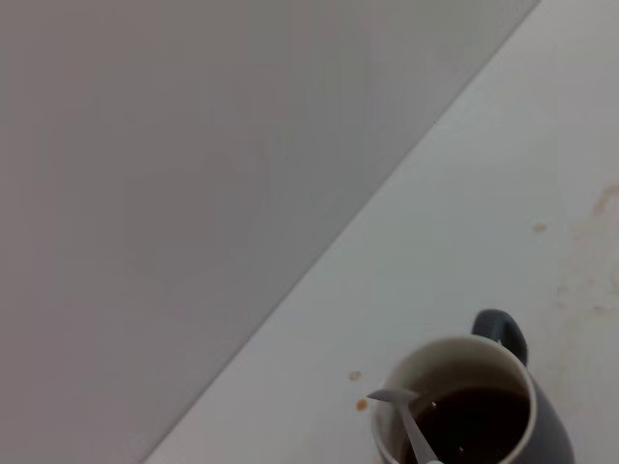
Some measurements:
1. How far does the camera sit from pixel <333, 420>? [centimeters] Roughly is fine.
Somewhere near 41 cm.
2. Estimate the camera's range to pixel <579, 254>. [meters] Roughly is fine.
0.41 m.
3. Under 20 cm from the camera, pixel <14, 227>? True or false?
False.
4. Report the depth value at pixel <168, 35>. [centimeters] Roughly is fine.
39 cm.
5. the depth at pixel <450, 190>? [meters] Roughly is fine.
0.52 m, roughly.
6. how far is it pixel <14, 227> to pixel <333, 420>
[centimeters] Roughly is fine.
roughly 24 cm
